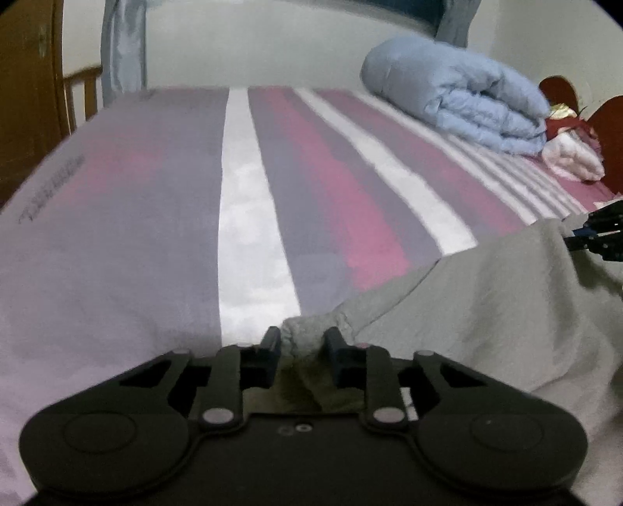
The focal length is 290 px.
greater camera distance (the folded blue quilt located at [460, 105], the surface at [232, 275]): The folded blue quilt located at [460, 105].
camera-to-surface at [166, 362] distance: 87 mm.
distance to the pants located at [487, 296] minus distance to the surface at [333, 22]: -850 mm.
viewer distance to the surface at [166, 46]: 922 mm.
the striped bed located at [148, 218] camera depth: 243 mm.
